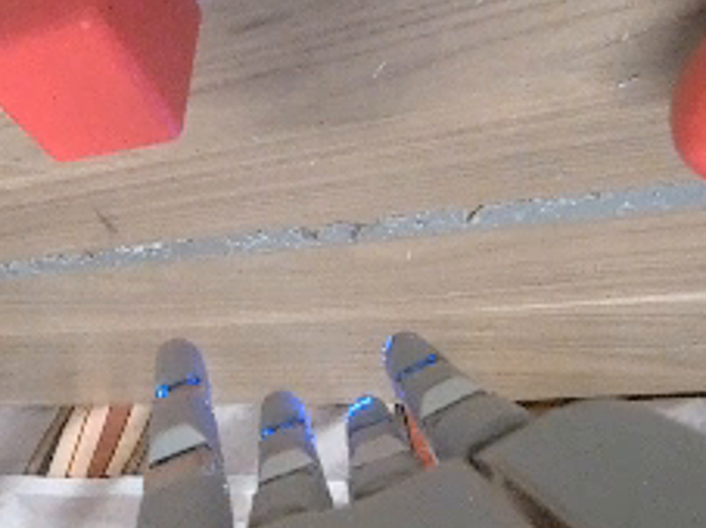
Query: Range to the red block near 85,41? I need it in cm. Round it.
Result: 15 cm
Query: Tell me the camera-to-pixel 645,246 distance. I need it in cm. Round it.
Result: 37 cm
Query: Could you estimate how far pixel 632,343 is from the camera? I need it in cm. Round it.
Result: 46 cm
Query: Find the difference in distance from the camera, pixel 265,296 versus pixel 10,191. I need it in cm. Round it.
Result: 8 cm
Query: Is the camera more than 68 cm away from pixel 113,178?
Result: No
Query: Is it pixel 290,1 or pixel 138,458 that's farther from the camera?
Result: Pixel 138,458
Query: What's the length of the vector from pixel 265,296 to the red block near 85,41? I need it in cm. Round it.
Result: 30 cm
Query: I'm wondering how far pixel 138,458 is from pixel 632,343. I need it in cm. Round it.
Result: 44 cm
